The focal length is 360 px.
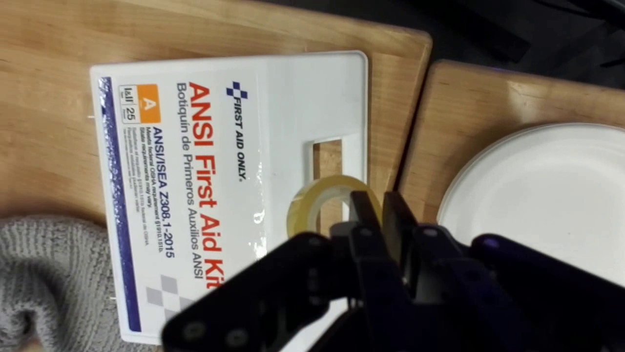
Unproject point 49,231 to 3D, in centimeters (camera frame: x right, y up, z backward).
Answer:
(-22.7, -4.7, -30.8)

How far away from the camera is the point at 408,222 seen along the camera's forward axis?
5.37 inches

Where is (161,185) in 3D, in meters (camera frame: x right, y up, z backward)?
(-0.111, -0.007, -0.264)

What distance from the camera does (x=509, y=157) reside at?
22.7cm

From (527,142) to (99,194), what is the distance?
34.1 centimetres

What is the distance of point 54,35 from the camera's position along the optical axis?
0.305 m

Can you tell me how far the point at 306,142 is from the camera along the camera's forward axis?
0.248 metres

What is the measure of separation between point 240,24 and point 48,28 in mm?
174

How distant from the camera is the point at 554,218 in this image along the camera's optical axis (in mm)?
237

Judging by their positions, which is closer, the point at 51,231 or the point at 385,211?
the point at 385,211

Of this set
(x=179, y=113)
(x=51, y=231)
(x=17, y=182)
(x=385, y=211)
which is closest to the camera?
(x=385, y=211)

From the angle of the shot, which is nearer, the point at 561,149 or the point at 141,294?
the point at 561,149

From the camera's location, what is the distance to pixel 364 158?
0.256 metres

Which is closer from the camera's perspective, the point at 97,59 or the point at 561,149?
the point at 561,149

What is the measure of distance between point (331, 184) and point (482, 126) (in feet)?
0.435

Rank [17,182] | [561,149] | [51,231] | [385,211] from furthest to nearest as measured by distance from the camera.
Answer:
[17,182]
[51,231]
[561,149]
[385,211]

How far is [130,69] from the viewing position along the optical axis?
0.254 metres

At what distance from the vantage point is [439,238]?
123 mm

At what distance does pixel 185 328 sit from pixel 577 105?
264mm

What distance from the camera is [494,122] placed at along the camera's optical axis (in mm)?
244

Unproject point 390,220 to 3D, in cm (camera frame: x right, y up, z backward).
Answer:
(3.3, -1.9, -15.1)

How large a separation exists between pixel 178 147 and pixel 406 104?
165 millimetres

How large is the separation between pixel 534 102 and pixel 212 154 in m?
0.220
